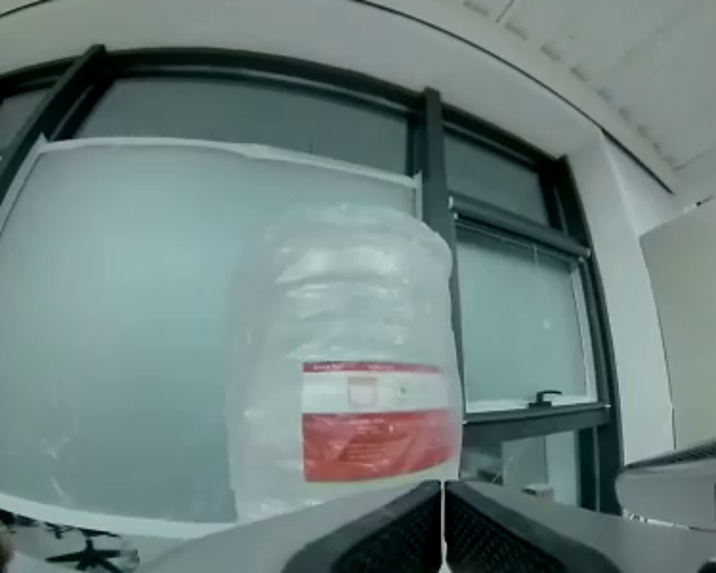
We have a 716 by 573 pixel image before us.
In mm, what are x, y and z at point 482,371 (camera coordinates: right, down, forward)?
(417, 286, 886)

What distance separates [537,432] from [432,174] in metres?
1.02

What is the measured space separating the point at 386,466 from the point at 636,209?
165.1 centimetres

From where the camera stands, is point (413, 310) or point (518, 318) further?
point (518, 318)

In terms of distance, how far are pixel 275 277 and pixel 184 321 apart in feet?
2.21

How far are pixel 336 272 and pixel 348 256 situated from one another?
1.7cm

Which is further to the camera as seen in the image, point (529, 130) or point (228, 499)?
point (529, 130)

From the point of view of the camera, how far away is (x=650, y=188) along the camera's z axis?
123.2 centimetres

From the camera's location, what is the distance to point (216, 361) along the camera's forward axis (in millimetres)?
761

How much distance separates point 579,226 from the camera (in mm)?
1222

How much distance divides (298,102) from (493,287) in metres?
1.19

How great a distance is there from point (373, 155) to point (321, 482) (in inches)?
50.93

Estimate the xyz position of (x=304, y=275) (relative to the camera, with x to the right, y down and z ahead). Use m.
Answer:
(-0.044, -0.009, 0.248)

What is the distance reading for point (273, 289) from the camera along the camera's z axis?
253mm

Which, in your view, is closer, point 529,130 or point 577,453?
point 577,453

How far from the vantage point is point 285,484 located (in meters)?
0.19

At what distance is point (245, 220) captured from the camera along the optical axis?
926 mm

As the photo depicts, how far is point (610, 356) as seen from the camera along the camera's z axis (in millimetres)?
919

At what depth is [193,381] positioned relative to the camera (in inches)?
28.73

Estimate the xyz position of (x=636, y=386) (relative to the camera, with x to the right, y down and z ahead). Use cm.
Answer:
(111.7, 37.3, 76.6)

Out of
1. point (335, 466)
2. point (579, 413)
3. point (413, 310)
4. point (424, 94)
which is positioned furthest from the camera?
point (424, 94)

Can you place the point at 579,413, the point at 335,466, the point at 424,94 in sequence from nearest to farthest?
1. the point at 335,466
2. the point at 579,413
3. the point at 424,94

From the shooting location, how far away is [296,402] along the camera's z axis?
0.714ft
